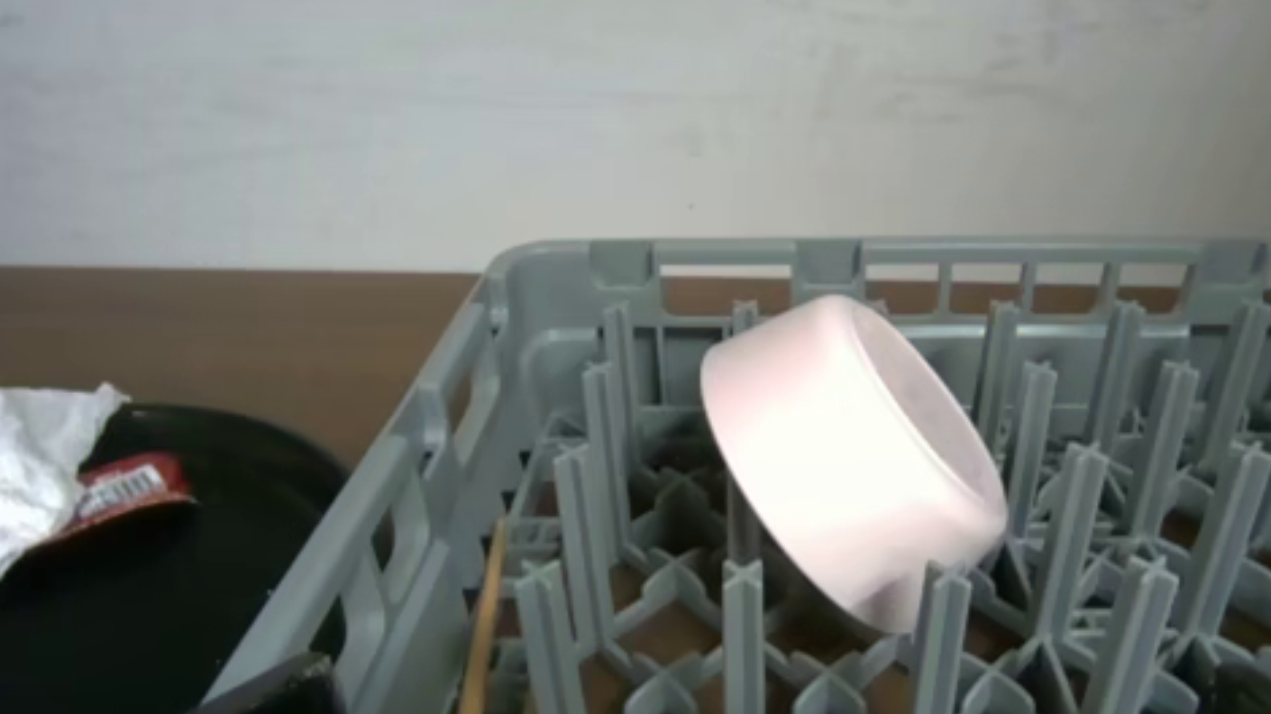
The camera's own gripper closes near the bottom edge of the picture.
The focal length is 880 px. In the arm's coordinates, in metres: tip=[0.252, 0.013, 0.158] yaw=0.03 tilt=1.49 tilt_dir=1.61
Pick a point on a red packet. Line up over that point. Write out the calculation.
Red packet: pixel (136, 482)
Spot straight below the gripper: below the image
Offset right in the image ≈ -0.288 m
Offset up in the image ≈ 0.255 m
Image right, in the arm's axes = (cos(yaw), sin(yaw)) = (cos(0.03), sin(0.03)) = (1.000, 0.030)
Image up, in the arm's axes = (-sin(yaw), cos(yaw)) = (-0.030, 1.000)
Move = offset right × image right + offset up × image up = -0.288 × (1.000, 0.030) + 0.255 × (-0.030, 1.000) = (-0.296, 0.246) m
Goal = tip + move = (0.252, 0.013) + (-0.296, 0.246) = (-0.044, 0.259) m
Distance to move = √((-0.296)² + 0.246²) = 0.385 m
Lined up already (within 0.02 m)? 0.385 ≥ 0.02, so no
